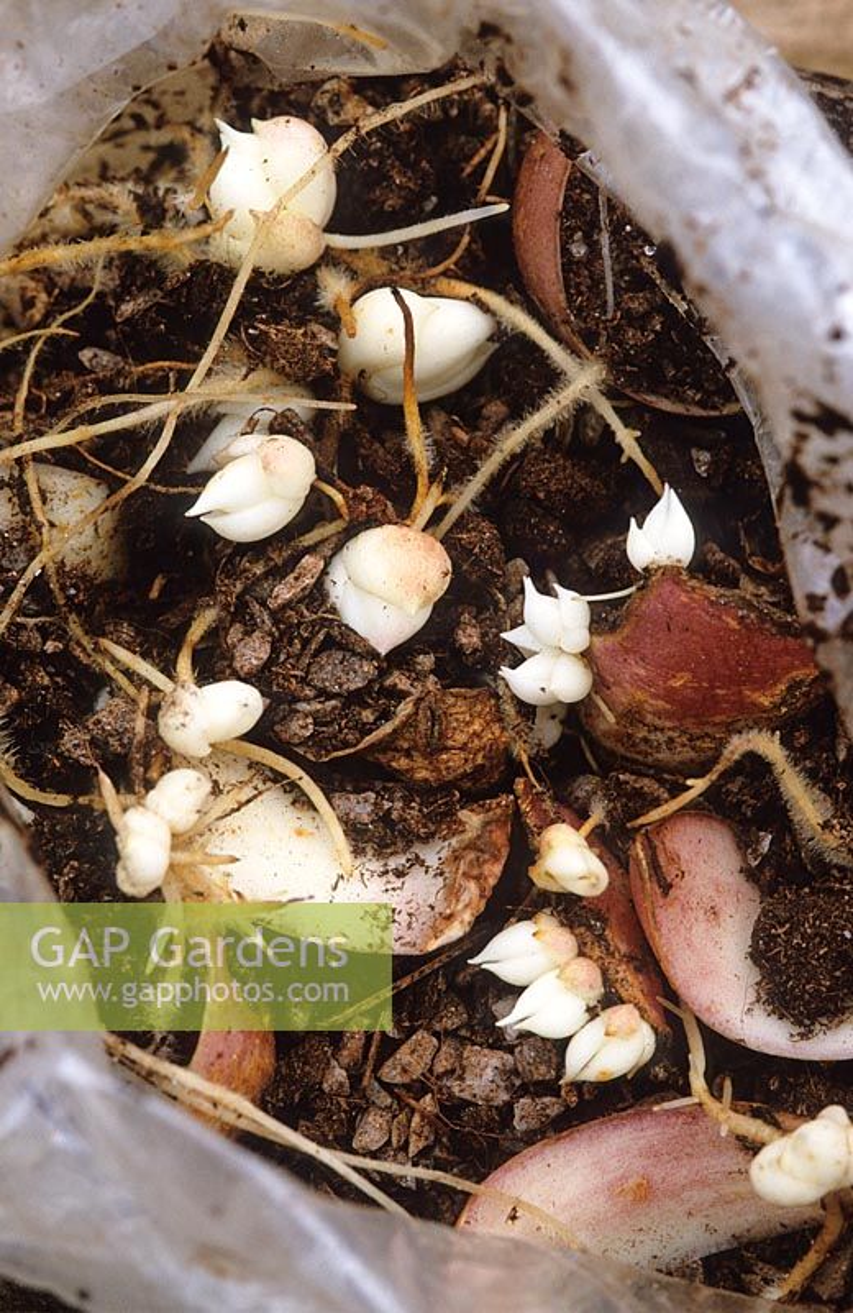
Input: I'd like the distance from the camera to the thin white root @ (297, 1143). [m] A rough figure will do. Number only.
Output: 0.19
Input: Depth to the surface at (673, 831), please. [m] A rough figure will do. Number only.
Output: 0.20
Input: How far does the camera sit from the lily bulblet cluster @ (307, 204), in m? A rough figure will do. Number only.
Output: 0.20
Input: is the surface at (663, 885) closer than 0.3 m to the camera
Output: yep
